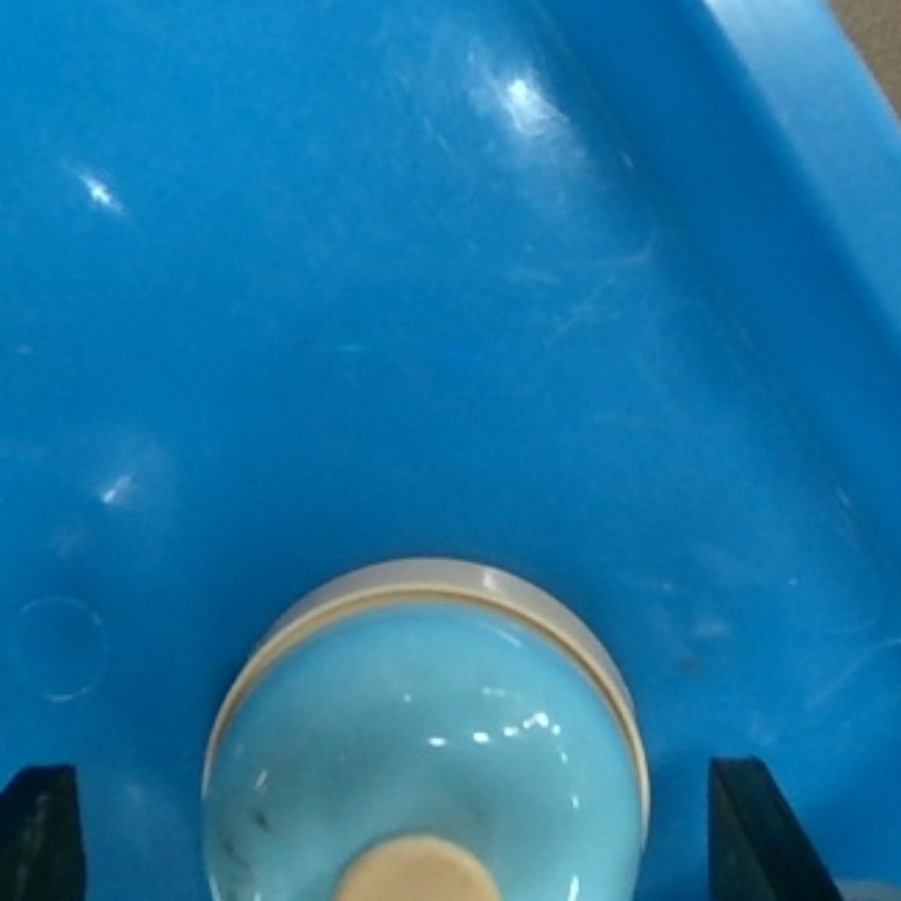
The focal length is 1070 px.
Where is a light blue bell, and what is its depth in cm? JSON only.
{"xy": [425, 803], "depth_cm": 12.7}
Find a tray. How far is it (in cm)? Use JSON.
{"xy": [899, 362], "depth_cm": 12.9}
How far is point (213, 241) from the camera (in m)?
0.158
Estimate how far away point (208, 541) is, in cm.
16.3
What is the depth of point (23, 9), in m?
0.156
